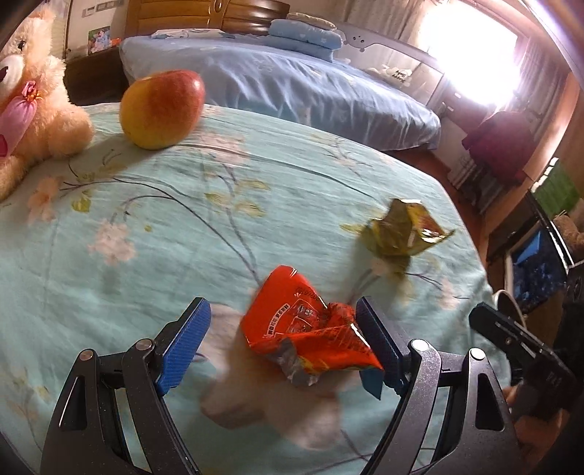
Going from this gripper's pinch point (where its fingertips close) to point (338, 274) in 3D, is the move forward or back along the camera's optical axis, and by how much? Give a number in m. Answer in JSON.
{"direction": "forward", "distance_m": 0.026}

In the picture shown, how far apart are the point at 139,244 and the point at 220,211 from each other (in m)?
0.07

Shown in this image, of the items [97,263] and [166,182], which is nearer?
[97,263]

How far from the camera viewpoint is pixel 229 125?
24.3 cm

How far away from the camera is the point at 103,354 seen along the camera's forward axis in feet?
0.27

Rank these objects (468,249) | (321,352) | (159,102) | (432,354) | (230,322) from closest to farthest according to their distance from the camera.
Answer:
(432,354) → (321,352) → (230,322) → (159,102) → (468,249)

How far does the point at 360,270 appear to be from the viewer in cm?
16.4

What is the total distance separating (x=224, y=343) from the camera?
11.1cm

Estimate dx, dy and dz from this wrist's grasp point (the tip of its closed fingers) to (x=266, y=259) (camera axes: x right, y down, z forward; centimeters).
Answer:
(-0.9, -2.2, 2.0)

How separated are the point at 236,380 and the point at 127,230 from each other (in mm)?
122

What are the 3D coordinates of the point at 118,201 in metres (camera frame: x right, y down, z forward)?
(-0.130, -0.032, 0.144)

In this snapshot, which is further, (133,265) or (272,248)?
(272,248)

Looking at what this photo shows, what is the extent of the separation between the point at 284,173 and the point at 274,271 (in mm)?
110

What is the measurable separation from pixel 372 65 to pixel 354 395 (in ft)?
7.53

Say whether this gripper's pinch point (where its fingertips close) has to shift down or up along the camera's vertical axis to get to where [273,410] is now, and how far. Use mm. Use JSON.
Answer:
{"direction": "down", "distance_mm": 54}

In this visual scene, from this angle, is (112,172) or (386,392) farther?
(112,172)

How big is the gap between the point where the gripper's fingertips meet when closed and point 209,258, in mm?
52

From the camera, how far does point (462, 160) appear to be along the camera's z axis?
1.62m

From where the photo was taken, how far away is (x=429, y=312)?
0.505 feet

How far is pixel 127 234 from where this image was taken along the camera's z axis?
5.16 inches

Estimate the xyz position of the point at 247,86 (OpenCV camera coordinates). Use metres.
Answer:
(-0.058, -0.264, 0.318)

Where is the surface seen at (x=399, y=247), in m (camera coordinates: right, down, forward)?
(0.099, 0.006, 0.170)

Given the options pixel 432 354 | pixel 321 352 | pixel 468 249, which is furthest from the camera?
pixel 468 249

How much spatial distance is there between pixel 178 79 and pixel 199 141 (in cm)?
7.4

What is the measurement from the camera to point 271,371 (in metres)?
0.11

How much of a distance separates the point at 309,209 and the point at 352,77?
1.971 feet

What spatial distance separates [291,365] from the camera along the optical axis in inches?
3.94
